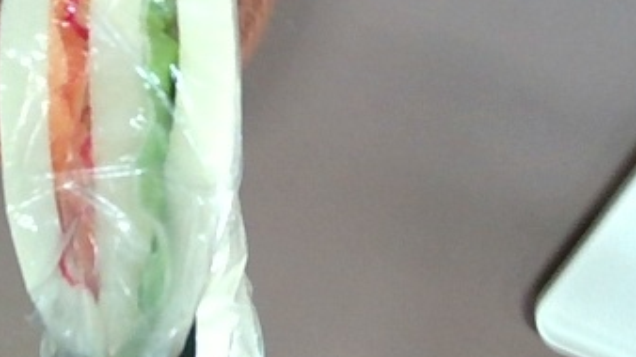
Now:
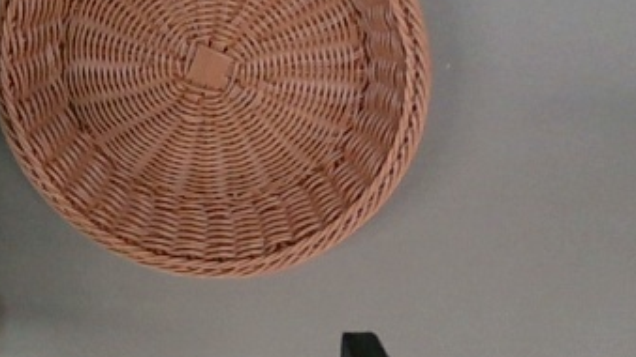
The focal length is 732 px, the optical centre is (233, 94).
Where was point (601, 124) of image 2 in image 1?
[414, 144]
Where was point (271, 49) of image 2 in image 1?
out of view
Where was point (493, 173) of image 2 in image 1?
[292, 153]
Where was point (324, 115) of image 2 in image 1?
hidden
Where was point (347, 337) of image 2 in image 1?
on the gripper
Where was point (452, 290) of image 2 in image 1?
hidden
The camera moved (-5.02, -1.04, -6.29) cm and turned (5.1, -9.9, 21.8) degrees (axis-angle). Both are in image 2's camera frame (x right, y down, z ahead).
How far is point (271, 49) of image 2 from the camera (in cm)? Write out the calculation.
Same point in image 1: out of view, so can't triangulate
Estimated depth ≈ 51.1 cm
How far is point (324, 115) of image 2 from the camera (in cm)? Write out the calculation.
Same point in image 1: hidden, so can't triangulate
Estimated depth ≈ 52.5 cm
